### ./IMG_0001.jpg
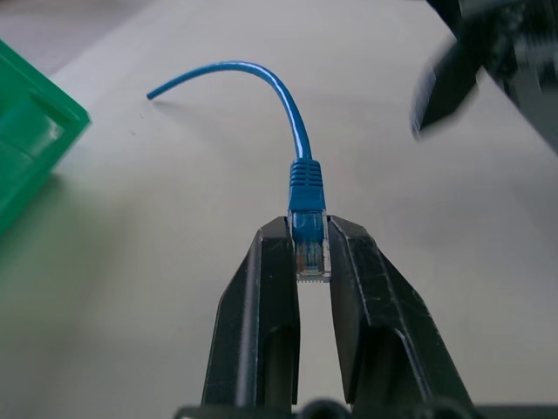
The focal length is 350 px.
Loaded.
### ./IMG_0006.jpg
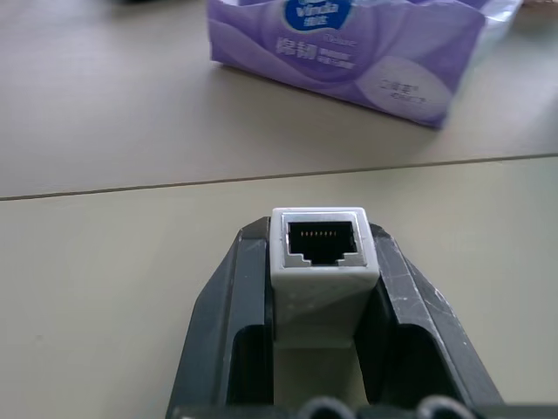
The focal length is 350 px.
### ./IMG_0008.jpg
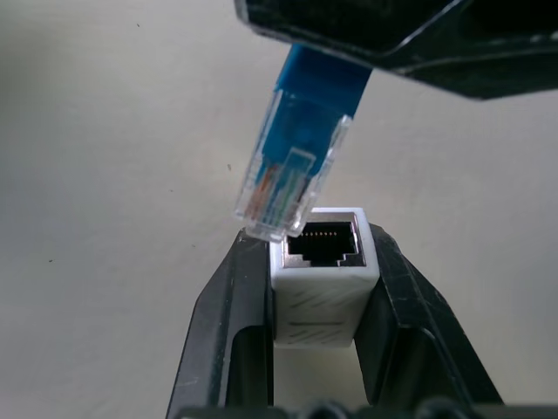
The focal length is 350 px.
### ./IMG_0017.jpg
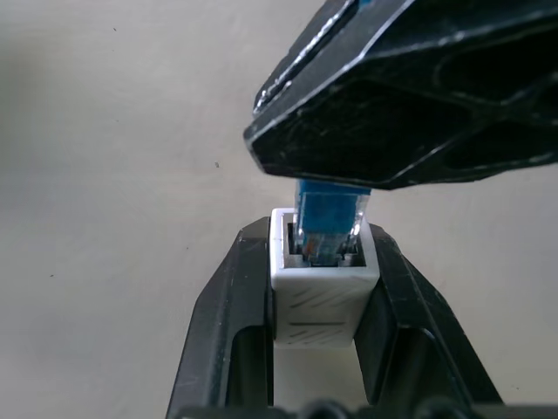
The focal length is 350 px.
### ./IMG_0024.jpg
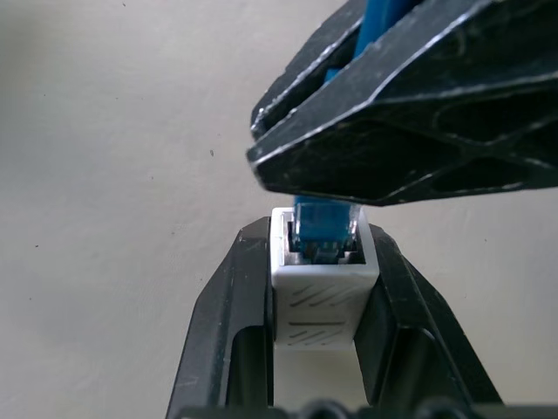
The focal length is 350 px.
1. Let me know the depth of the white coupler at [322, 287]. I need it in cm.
6.8
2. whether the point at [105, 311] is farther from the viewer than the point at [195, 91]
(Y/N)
N
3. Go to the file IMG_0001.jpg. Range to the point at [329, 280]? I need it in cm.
9.0
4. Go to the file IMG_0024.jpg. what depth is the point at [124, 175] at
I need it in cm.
11.6
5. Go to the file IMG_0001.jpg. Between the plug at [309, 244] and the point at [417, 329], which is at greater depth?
plug at [309, 244]
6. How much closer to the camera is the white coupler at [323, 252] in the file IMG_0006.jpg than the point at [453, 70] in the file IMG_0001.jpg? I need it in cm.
9.5
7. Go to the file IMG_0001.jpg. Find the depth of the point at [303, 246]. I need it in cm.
9.2
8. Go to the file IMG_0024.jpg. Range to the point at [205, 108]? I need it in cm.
12.8
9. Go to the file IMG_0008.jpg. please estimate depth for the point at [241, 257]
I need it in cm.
7.5
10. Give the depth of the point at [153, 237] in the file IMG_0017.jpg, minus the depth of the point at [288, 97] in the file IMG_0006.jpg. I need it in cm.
-6.6
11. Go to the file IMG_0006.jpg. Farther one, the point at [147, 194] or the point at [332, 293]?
point at [147, 194]
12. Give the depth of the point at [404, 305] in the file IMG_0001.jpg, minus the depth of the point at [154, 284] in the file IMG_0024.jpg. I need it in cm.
-4.2
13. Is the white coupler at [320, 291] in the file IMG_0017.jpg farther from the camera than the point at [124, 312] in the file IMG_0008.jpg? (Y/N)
N
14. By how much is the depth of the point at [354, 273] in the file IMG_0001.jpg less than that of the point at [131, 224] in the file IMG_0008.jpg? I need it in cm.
3.8
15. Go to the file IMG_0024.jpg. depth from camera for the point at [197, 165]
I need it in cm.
12.0
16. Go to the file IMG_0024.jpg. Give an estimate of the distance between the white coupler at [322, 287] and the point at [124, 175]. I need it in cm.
8.2
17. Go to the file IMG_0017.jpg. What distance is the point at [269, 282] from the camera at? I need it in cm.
6.7
